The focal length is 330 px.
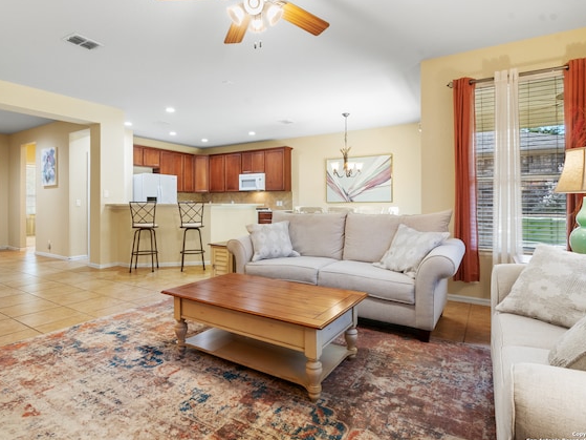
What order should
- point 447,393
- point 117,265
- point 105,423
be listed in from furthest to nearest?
1. point 117,265
2. point 447,393
3. point 105,423

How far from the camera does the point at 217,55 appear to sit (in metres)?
3.43

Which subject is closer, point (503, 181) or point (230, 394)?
point (230, 394)

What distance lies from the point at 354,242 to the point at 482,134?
171cm

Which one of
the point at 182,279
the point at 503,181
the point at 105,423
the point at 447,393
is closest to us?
the point at 105,423

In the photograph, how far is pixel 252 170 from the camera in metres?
7.77

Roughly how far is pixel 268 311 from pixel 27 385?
1.39 m

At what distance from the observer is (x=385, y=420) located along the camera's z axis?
1.57 m

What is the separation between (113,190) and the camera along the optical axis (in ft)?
17.6

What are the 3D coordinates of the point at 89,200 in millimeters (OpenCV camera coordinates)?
(-3468, -338, 5550)

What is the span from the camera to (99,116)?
5.10 meters

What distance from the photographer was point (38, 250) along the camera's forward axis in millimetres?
6599

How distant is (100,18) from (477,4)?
3062 mm

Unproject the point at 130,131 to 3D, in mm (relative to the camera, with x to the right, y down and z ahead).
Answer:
(-3362, -1817, 6762)

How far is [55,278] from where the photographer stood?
174 inches

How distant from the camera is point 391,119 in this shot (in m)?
5.96

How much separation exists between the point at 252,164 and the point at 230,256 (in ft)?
15.3

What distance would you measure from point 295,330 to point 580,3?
10.9 feet

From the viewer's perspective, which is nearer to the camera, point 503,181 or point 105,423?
point 105,423

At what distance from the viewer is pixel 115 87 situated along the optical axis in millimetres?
4348

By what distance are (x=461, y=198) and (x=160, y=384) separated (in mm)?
3142

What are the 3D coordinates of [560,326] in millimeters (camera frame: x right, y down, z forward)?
(1240, 492, 1597)

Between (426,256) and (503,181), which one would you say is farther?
(503,181)
